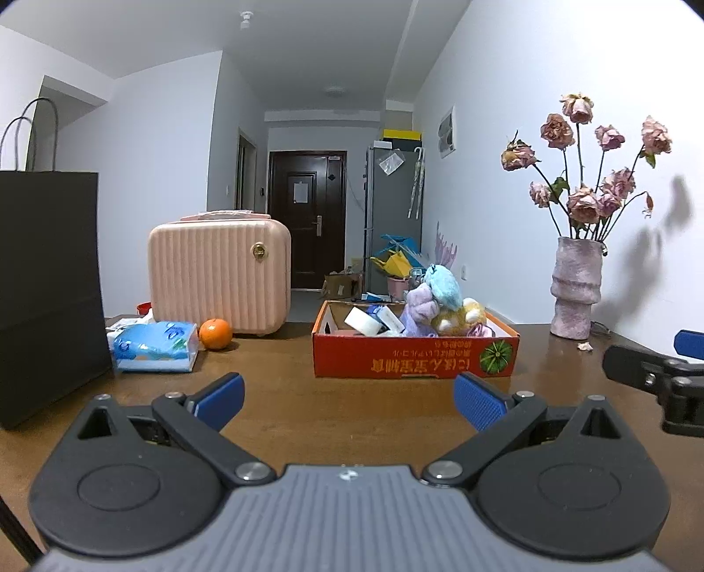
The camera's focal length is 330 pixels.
| further back: the blue tissue pack @ (154, 346) or the white roll @ (363, 321) | The white roll. |
| depth of the wooden bench @ (361, 409) | 40.1 cm. |
| the spot at (395, 127) depth estimate | 356.2 cm. |
| the red cardboard box @ (414, 359) depth | 47.8 cm. |
| camera-to-pink case @ (220, 275) distance | 61.3 cm. |
| depth reading for the spot at (457, 261) | 215.4 cm. |
